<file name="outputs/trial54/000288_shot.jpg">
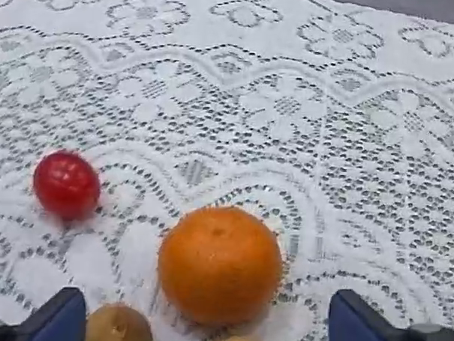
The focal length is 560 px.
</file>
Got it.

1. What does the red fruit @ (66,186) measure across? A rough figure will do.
About 35 mm, judging by the image.
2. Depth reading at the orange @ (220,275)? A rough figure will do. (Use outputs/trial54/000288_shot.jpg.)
Somewhere near 201 mm.
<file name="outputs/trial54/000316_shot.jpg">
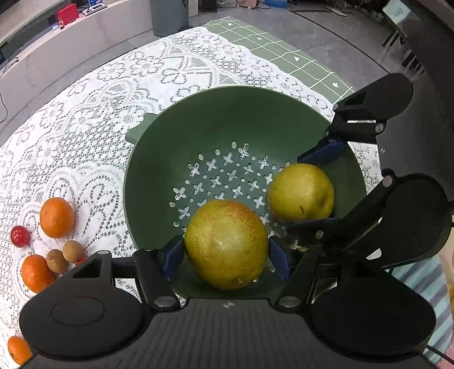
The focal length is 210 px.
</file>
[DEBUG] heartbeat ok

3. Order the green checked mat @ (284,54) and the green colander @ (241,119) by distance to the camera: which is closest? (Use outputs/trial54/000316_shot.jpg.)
Pretty sure it's the green colander.
